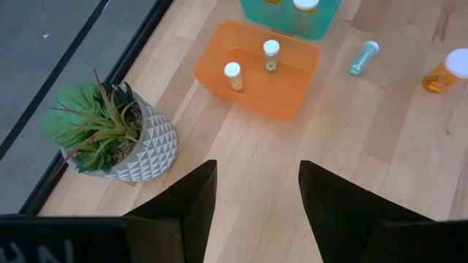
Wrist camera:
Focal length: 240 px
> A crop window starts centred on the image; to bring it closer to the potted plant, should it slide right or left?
left
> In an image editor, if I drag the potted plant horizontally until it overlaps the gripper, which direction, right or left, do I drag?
right
